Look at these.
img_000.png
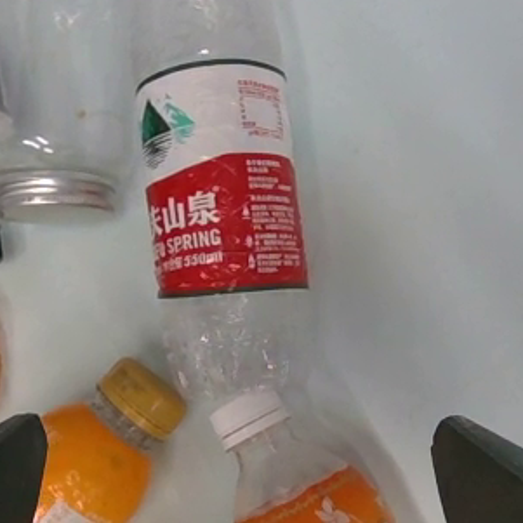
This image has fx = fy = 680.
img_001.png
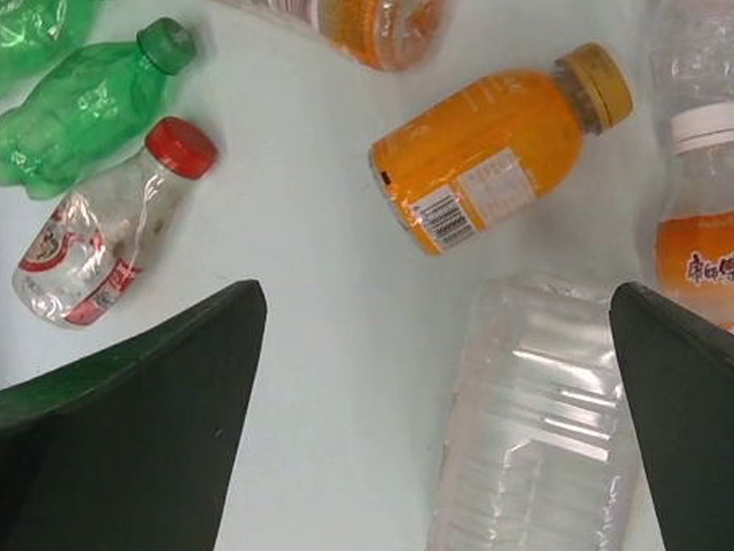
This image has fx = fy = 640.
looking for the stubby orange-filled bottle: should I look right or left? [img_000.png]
Left.

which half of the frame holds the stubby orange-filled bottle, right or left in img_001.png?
Right.

